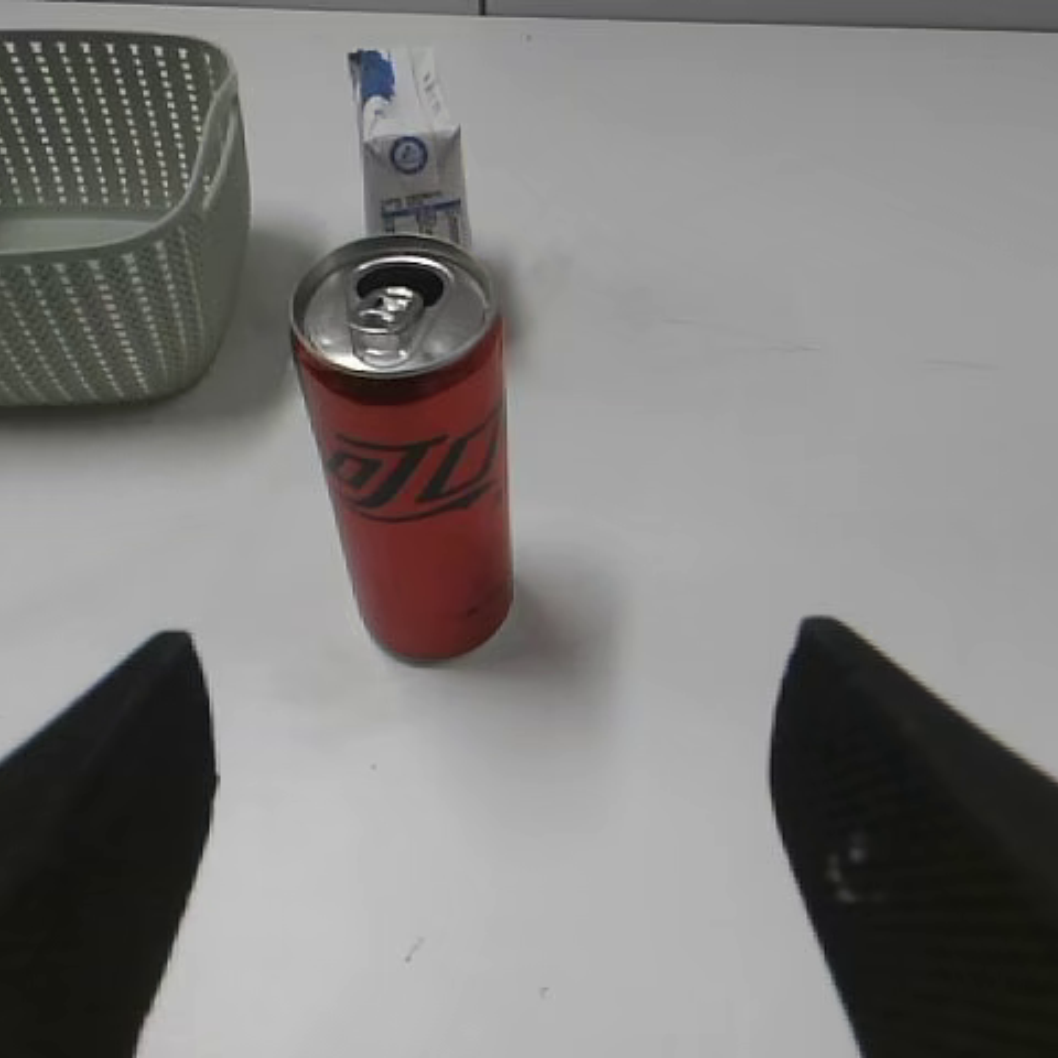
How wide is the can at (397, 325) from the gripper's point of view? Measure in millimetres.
Roughly 50mm.
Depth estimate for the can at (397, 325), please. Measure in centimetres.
Approximately 26.5cm.
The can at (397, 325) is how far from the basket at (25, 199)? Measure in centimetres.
The distance is about 36.4cm.
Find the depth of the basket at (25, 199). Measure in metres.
0.542m or so.
